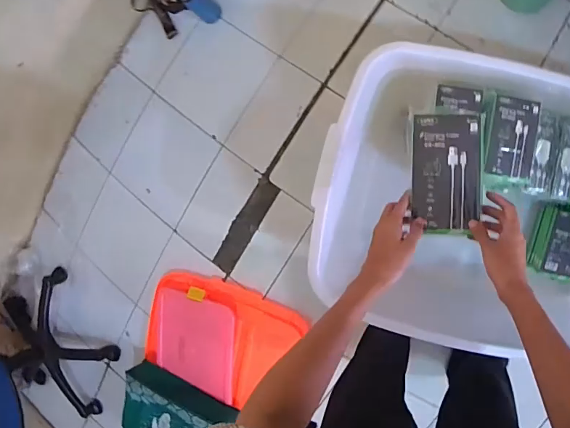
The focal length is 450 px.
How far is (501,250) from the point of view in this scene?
47.2 cm

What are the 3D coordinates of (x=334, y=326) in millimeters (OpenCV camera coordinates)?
(48, 119, 462)

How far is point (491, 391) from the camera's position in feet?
2.125

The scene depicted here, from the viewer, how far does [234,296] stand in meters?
1.206

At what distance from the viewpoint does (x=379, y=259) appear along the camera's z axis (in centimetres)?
52.0

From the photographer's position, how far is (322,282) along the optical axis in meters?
0.799

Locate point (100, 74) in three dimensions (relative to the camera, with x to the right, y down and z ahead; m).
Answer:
(-0.612, -0.405, 1.299)

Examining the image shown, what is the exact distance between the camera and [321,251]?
78.4 cm

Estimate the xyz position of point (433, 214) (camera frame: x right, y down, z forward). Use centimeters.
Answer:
(18.7, 0.3, 54.6)

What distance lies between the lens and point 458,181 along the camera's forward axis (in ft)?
1.740

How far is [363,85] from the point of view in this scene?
739 mm

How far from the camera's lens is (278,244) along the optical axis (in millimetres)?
1213
